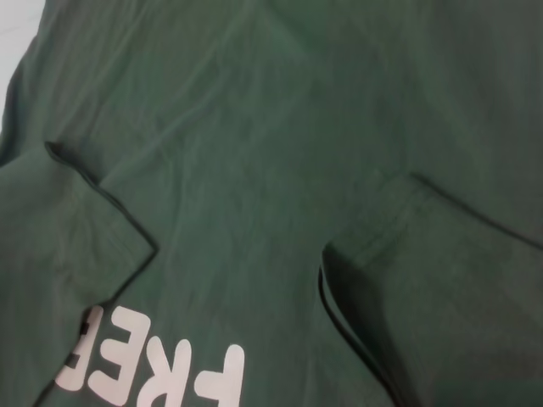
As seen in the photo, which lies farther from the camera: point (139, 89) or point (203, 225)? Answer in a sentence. Ranking point (139, 89) and point (203, 225) by depth, the farther comes out as point (139, 89).
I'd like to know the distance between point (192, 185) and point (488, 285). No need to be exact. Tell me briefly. distance from point (192, 185) to point (488, 285) is roughly 18cm
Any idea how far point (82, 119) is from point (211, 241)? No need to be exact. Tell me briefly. The distance separating point (82, 119) and point (211, 241) is roughly 19cm.
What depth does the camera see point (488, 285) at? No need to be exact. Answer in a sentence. As far as I can tell, point (488, 285) is 20cm from the camera.
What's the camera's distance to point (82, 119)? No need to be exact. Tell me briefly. Looking through the camera, point (82, 119) is about 41cm away.
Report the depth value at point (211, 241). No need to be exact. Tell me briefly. The camera sees point (211, 241) at a depth of 29cm.
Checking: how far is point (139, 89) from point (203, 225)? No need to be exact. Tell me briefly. Measured in 3D, the distance from point (139, 89) to point (203, 225) is 14cm.
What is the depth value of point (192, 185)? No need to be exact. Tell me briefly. Point (192, 185) lies at roughly 32cm from the camera.
